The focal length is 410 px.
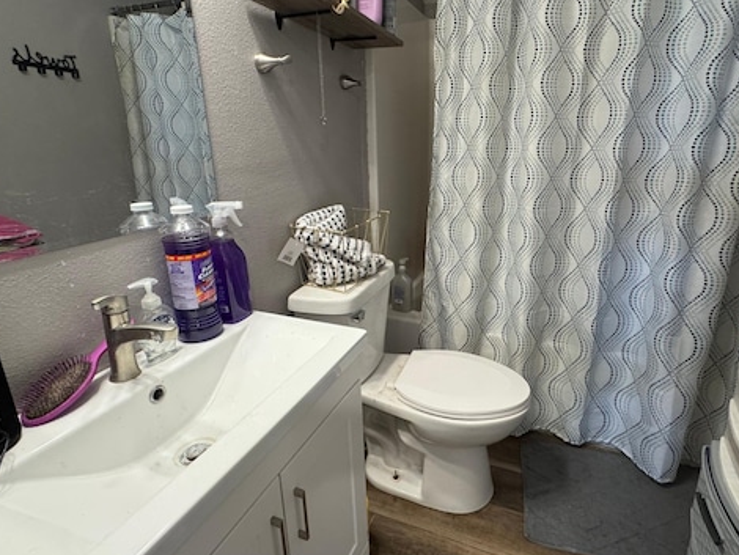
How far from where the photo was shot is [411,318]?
1.83m

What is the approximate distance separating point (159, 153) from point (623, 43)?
131 centimetres

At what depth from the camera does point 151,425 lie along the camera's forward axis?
750mm

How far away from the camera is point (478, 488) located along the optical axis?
1.40m

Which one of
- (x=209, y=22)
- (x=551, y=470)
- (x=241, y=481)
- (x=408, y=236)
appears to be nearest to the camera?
(x=241, y=481)

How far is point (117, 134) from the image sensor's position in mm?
770

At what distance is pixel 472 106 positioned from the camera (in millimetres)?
1376

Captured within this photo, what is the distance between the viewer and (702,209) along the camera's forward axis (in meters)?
1.18

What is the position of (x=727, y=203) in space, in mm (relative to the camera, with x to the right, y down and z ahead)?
(1094, -227, 1133)

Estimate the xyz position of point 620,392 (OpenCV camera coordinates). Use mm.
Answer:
(964, 434, 1503)

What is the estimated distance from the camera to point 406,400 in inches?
50.5

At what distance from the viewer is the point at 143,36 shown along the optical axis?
0.79 metres

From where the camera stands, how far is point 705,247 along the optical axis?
1.19m

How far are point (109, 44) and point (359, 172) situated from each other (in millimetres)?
987

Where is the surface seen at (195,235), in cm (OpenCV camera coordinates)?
(-34, -9, 84)

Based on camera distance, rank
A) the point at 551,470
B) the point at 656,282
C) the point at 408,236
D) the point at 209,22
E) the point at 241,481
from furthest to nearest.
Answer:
the point at 408,236 → the point at 551,470 → the point at 656,282 → the point at 209,22 → the point at 241,481

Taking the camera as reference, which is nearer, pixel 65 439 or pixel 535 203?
pixel 65 439

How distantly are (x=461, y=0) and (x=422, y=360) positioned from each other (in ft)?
4.13

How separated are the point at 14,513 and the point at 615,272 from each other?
157 cm

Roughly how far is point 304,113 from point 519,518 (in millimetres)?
1495

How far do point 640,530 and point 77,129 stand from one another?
1.83 m

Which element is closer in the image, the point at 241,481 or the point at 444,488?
the point at 241,481
